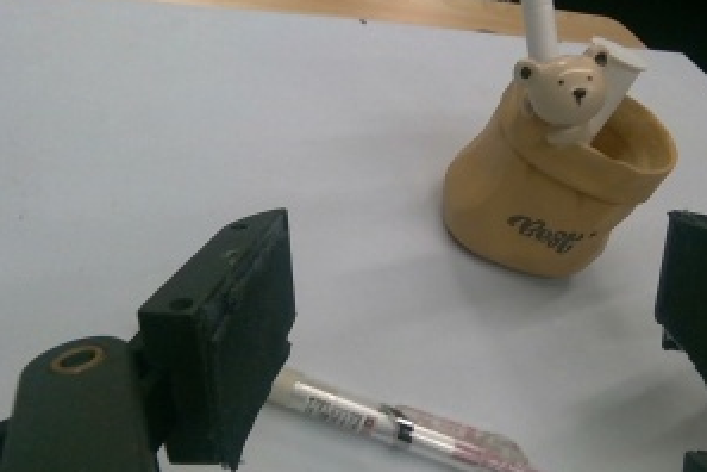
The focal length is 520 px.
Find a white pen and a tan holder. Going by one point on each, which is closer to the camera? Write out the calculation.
White pen: pixel (439, 439), depth ≈ 17.6 cm
Tan holder: pixel (541, 196), depth ≈ 21.6 cm
Compare the depths: 17.6 < 21.6
Closer to the camera: white pen
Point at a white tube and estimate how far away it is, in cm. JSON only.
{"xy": [543, 25], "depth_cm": 21.1}
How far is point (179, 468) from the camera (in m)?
0.15
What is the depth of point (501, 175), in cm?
22.1
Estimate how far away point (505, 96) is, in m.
0.23
